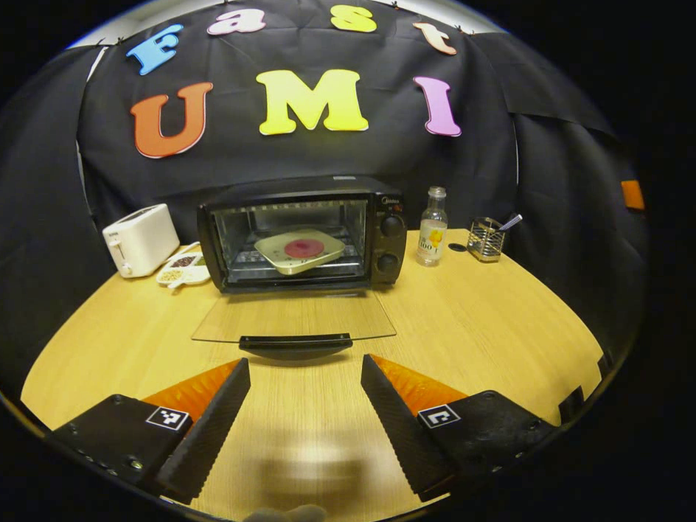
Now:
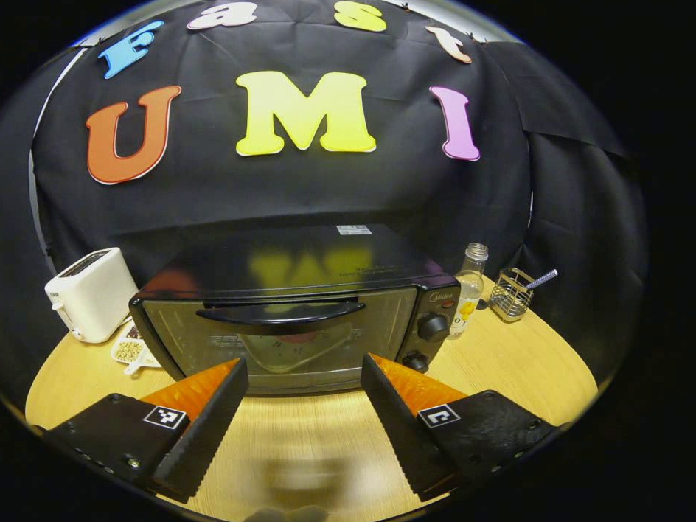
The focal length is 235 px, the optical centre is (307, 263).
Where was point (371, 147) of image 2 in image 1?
[365, 127]
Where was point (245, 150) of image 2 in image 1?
[266, 131]
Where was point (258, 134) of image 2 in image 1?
[276, 118]
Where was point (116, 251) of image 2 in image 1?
[163, 205]
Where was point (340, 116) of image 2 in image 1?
[339, 104]
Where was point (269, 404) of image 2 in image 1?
[279, 299]
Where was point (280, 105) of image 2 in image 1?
[291, 97]
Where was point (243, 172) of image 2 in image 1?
[265, 147]
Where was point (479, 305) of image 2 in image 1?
[455, 246]
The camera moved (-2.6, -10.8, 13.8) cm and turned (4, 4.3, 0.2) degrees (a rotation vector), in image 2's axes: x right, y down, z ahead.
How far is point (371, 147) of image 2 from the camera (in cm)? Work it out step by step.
In image 1: (365, 127)
Lens distortion: too large to triangulate
Depth ≈ 47.1 cm
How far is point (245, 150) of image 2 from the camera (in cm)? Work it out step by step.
In image 1: (266, 131)
Lens distortion: too large to triangulate
Depth ≈ 44.0 cm
